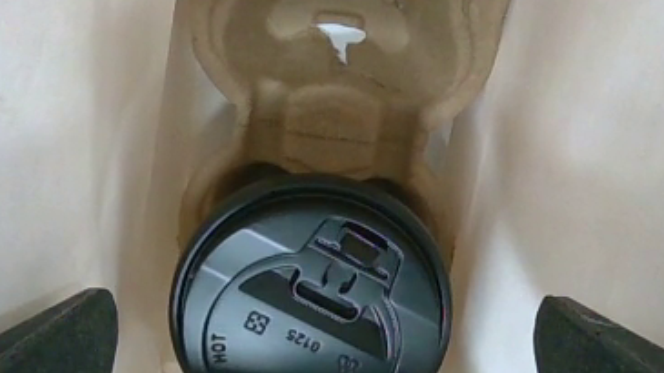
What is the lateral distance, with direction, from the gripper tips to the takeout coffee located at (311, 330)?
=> 0.2 inches left
